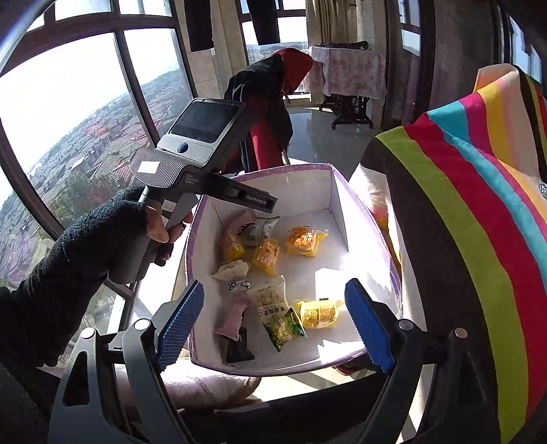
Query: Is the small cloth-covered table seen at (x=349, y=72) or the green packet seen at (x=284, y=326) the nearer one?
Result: the green packet
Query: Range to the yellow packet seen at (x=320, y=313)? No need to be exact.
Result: about 28 cm
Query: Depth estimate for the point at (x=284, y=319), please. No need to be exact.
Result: about 30 cm
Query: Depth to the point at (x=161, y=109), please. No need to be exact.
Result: about 108 cm
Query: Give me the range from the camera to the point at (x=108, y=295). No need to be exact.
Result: about 71 cm
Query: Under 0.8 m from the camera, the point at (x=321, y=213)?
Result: yes
